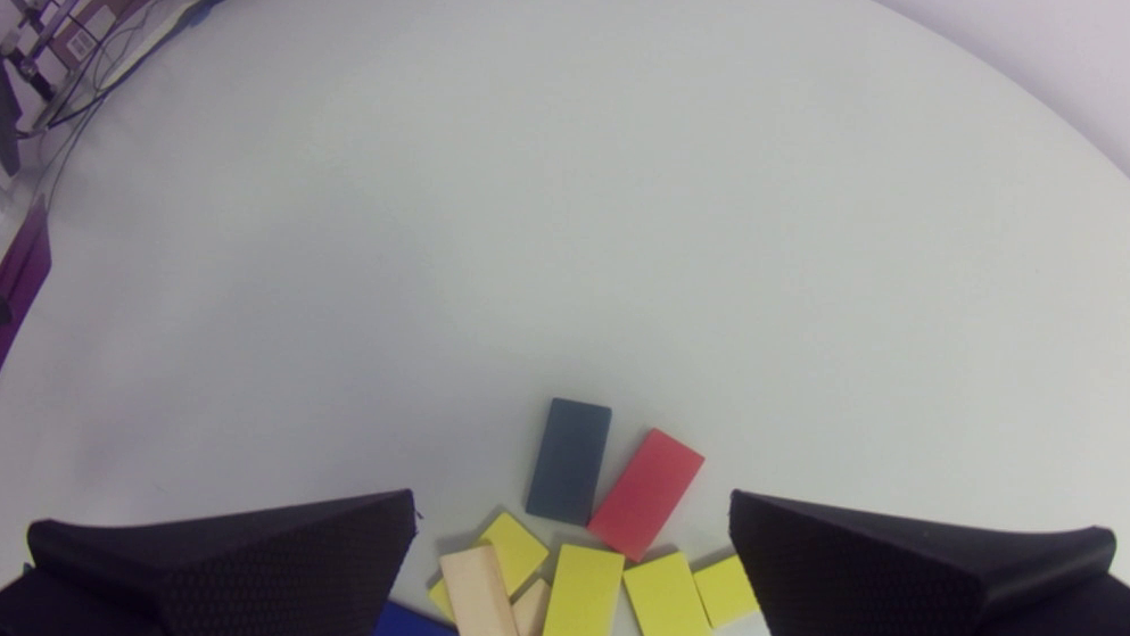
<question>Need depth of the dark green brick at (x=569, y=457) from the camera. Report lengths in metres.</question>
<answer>Its depth is about 0.178 metres.</answer>
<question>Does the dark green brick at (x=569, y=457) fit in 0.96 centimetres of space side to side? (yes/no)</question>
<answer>no</answer>
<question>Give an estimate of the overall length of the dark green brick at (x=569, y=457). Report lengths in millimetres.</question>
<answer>Estimated 42 millimetres.</answer>
